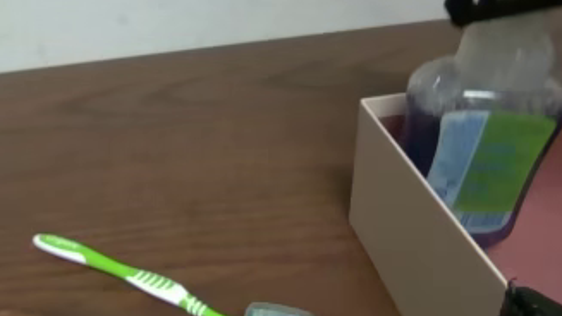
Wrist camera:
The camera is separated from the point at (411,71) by 574 millimeters.
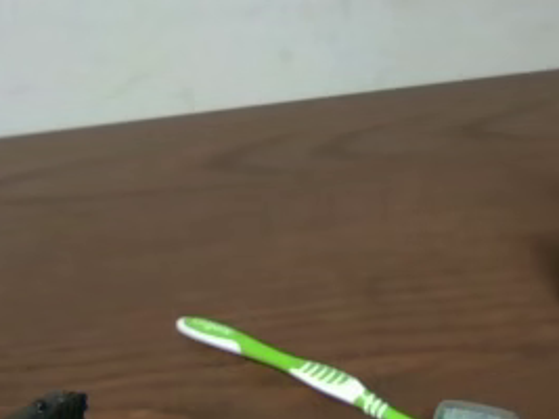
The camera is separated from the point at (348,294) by 385 millimeters.
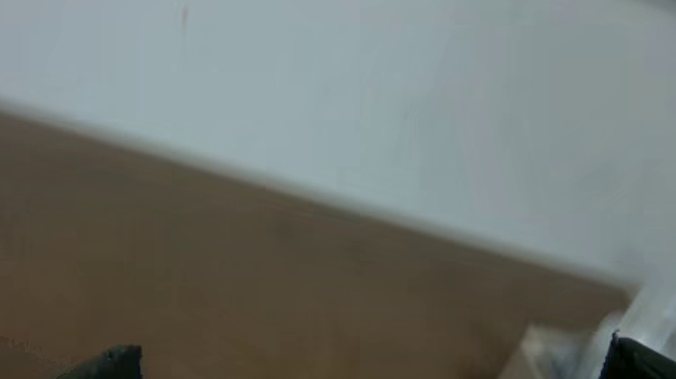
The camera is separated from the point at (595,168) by 606 millimeters.
